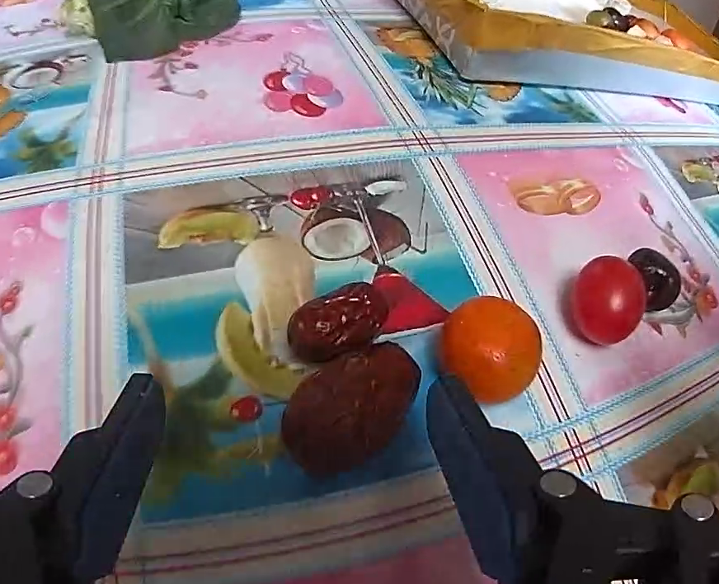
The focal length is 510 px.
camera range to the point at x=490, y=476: 9 centimetres
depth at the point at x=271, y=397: 15 centimetres
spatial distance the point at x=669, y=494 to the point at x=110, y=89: 31 centimetres
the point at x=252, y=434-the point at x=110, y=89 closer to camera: the point at x=252, y=434
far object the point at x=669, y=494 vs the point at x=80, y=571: the point at x=669, y=494
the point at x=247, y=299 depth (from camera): 17 centimetres
